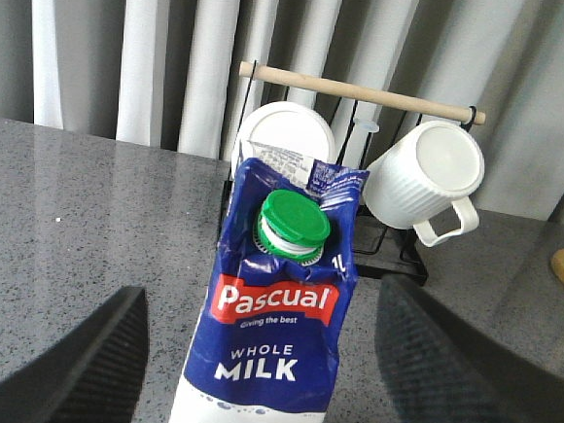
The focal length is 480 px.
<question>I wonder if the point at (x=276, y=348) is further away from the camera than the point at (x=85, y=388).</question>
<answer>Yes</answer>
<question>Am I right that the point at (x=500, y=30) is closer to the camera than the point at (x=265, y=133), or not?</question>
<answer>No</answer>
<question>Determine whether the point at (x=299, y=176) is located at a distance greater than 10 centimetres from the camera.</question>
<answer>Yes</answer>
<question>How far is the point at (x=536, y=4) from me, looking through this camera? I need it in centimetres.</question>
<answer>Maybe 59.9 centimetres.</answer>
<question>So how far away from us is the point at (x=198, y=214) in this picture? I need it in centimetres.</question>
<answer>I'd estimate 53.2 centimetres.</answer>
